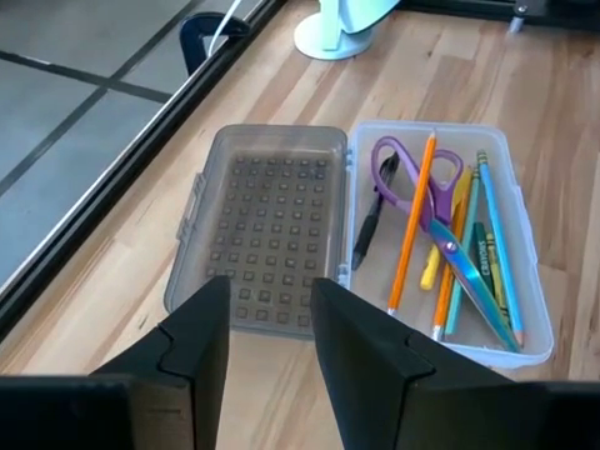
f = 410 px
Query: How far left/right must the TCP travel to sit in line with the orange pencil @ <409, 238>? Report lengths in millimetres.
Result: 126 millimetres to the right.
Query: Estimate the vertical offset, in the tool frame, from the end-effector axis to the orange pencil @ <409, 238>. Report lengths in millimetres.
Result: 63 millimetres down.
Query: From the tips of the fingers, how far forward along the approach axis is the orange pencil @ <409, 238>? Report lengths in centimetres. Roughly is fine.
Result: 21 centimetres.
